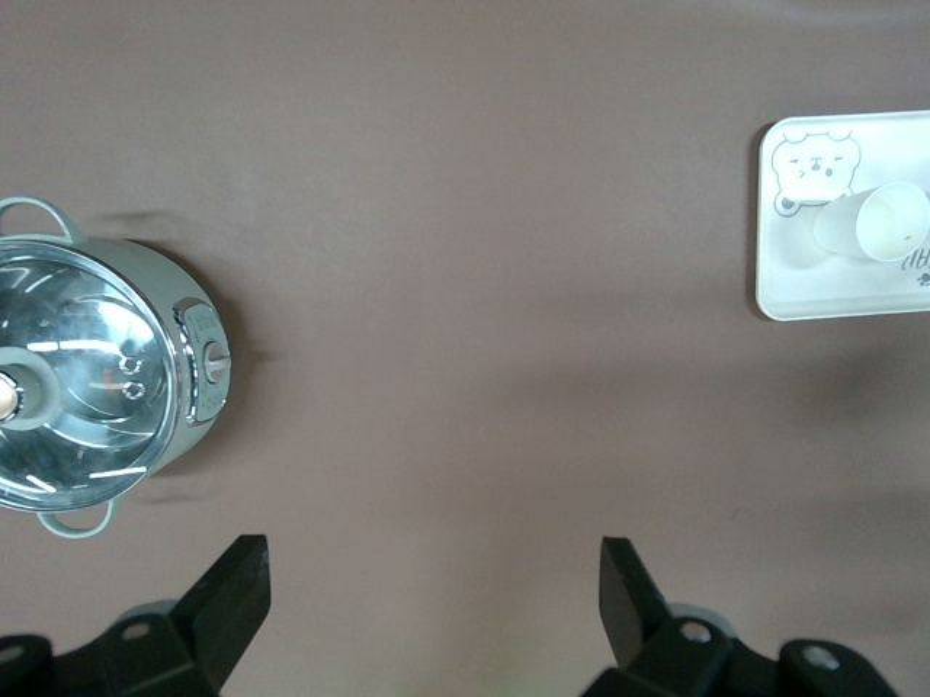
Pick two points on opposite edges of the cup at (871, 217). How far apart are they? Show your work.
Physical span ≈ 7.1 cm
Opposite edges: (871, 189), (871, 259)
Span in the image = 259 − 189 = 70 px
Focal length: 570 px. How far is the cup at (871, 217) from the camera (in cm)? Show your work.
Depth = focal length × physical span / span in the image = 570 × 7.1 / 70 = 57.8 cm
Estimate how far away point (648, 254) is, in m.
0.632
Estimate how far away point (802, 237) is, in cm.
63.6
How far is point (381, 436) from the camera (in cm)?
65.1
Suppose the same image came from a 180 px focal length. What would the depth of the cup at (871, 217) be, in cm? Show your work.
Depth = focal length × physical span / span in the image = 180 × 7.1 / 70 = 18.3 cm
